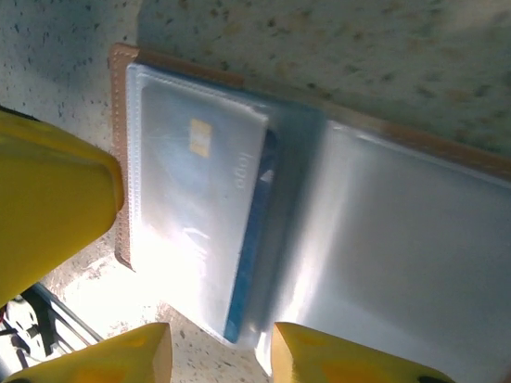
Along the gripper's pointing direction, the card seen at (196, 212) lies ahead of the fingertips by four centimetres.
